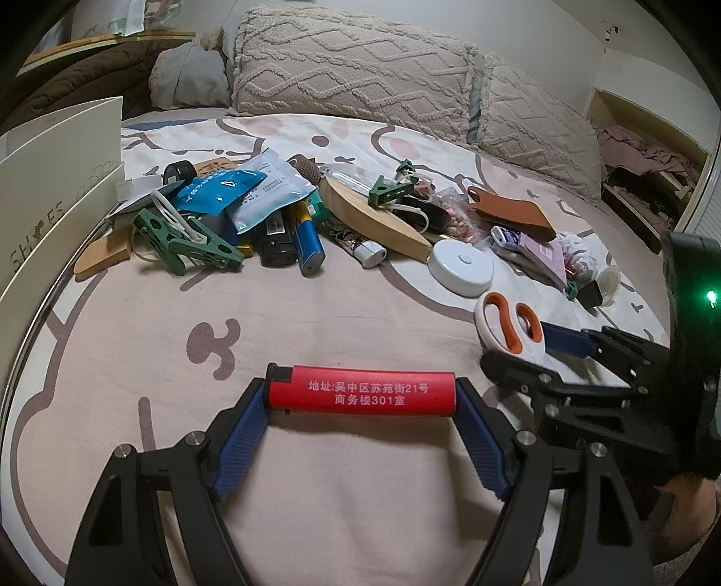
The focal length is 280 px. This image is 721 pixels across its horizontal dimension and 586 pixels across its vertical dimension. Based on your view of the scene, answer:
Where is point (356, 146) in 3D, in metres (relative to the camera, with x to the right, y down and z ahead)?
(-0.002, -0.232, 0.347)

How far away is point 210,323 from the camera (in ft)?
0.436

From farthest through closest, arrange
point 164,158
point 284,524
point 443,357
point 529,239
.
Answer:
point 164,158, point 529,239, point 443,357, point 284,524

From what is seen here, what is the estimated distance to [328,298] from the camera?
0.163 metres

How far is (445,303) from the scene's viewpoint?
0.578ft

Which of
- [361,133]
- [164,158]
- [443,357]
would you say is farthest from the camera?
[361,133]

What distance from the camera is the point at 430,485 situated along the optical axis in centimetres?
9.7

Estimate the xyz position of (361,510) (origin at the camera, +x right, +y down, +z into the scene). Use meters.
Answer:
(0.001, 0.077, 0.086)

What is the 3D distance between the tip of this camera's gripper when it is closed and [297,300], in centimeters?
5.9

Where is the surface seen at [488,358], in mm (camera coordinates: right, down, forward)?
(75, 28, 144)

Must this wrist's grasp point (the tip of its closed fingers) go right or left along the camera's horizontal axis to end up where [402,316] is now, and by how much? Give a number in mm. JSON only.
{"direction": "right", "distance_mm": 27}

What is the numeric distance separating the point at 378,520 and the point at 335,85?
77.0 cm

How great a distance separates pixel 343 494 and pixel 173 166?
265 mm

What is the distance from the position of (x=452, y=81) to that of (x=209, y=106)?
70.0 cm

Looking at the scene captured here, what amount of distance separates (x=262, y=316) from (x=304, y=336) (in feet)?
0.087

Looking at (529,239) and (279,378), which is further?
(529,239)

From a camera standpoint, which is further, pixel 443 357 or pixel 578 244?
pixel 578 244

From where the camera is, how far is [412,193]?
22.5 cm

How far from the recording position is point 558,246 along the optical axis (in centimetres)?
25.8

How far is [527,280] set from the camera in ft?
0.717

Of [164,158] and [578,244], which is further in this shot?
[164,158]

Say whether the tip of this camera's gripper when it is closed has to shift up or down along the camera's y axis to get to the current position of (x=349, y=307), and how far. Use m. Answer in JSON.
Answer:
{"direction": "up", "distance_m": 0.036}

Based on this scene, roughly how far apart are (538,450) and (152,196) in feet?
0.798

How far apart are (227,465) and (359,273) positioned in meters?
0.141

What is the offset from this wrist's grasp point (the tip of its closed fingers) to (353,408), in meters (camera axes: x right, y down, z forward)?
(-0.001, 0.003, -0.029)

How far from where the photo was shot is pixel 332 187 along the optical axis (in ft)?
0.603

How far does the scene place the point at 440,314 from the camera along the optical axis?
0.550 feet
